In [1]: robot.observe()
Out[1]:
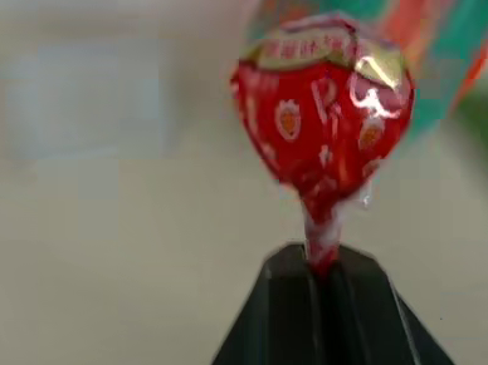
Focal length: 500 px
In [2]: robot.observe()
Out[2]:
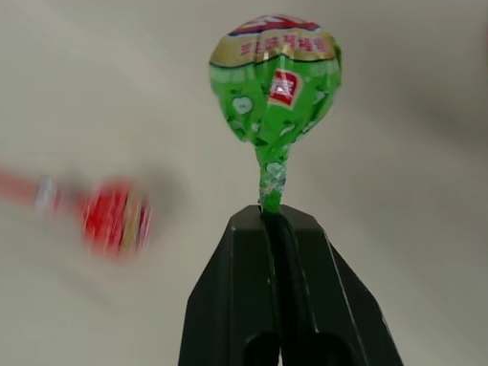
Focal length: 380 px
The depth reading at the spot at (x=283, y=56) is 8.7 centimeters.
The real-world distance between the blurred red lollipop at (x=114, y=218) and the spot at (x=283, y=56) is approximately 12.1 centimeters.
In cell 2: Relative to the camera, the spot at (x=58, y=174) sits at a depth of 19.0 centimeters.
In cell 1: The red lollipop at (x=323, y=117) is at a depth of 7.3 centimeters.
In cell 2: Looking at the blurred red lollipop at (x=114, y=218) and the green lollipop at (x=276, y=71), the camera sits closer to the green lollipop.
